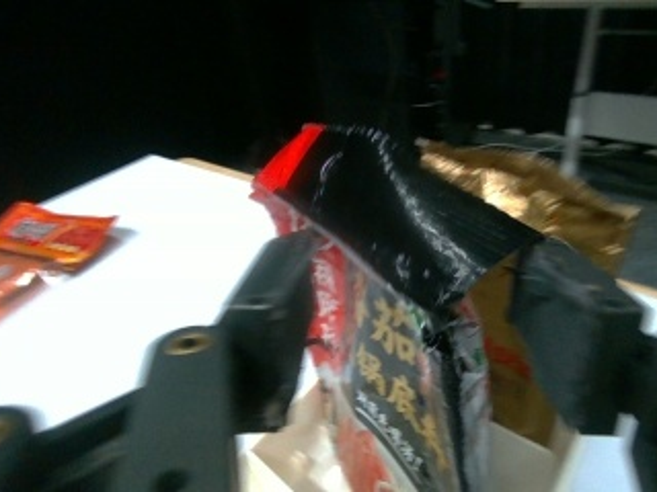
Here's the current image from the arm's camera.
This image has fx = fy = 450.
how far away is point <421, 128> from the camera in this shot
Answer: Approximately 1.825 metres
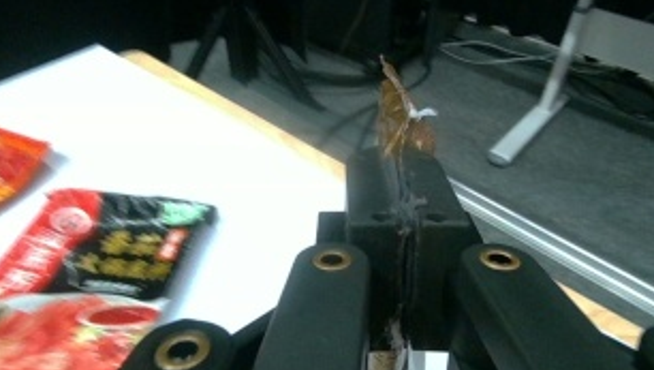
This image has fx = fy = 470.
how far away is point <479, 73> from the camera in this shot
Answer: Approximately 1.813 metres
